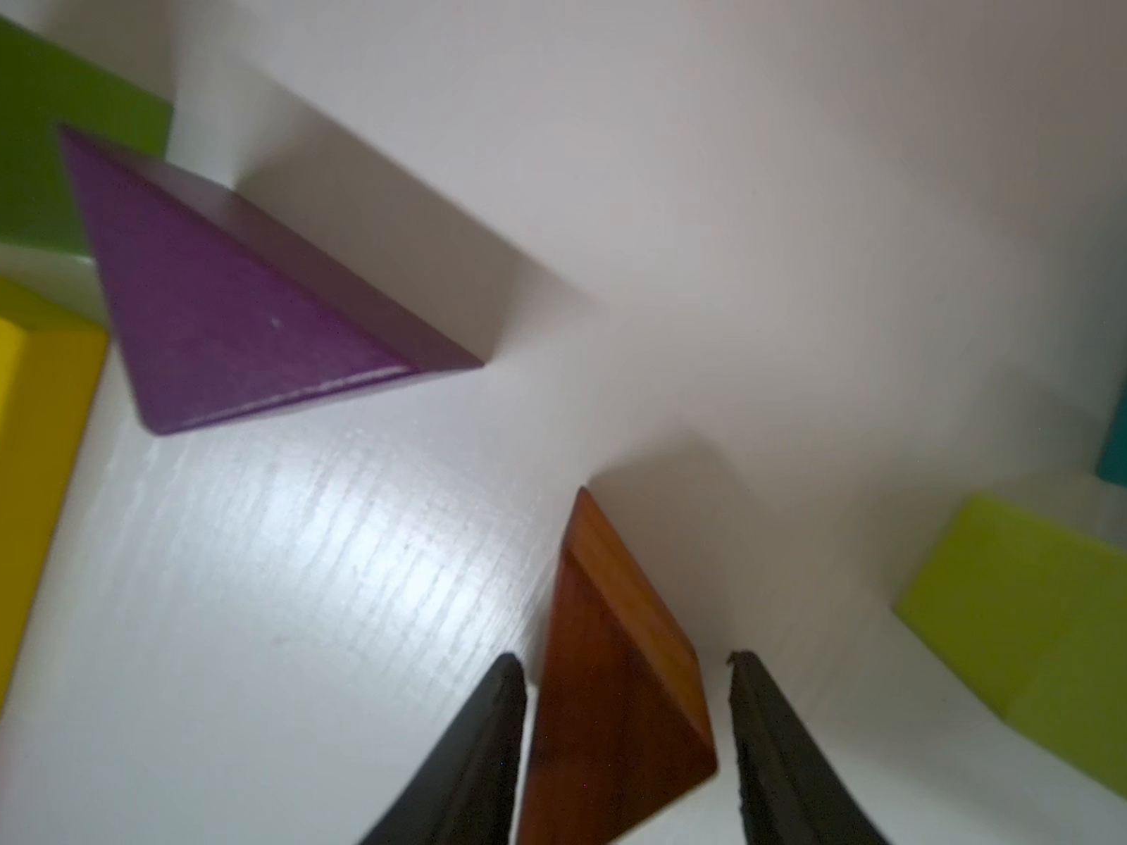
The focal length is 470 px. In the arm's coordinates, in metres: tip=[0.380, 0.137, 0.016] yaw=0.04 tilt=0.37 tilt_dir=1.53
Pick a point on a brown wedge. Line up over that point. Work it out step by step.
Brown wedge: pixel (614, 696)
Where the gripper would land: (623, 683)
Gap right in the image ≈ -0.003 m
Gap up in the image ≈ 0.011 m (measured in the arm's xy plane; from this camera angle, the point appears below the landing spot)
Image right, in the arm's axes = (cos(yaw), sin(yaw)) = (cos(0.04), sin(0.04)) = (0.999, 0.040)
Image up, in the arm's axes = (-sin(yaw), cos(yaw)) = (-0.040, 0.999)
Move = gap right × image right + gap up × image up = -0.003 × (0.999, 0.040) + 0.011 × (-0.040, 0.999) = (-0.003, 0.011) m
New position = tip + move = (0.380, 0.137) + (-0.003, 0.011) = (0.377, 0.148) m
Length of the move = √((-0.003)² + 0.011²) = 0.011 m
Lined up before moving (within 0.02 m)? 0.011 < 0.02, so yes
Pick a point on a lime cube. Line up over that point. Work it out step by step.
Lime cube: pixel (1082, 658)
Where the gripper would land: (623, 683)
Gap right in the image ≈ 0.073 m
Gap up in the image ≈ 0.017 m
Image right, in the arm's axes = (cos(yaw), sin(yaw)) = (cos(0.04), sin(0.04)) = (0.999, 0.040)
Image up, in the arm's axes = (-sin(yaw), cos(yaw)) = (-0.040, 0.999)
Move = gap right × image right + gap up × image up = 0.073 × (0.999, 0.040) + 0.017 × (-0.040, 0.999) = (0.072, 0.020) m
New position = tip + move = (0.380, 0.137) + (0.072, 0.020) = (0.452, 0.157) m
Length of the move = √(0.072² + 0.020²) = 0.075 m
Lined up before moving (within 0.02 m)? 0.075 ≥ 0.02, so no
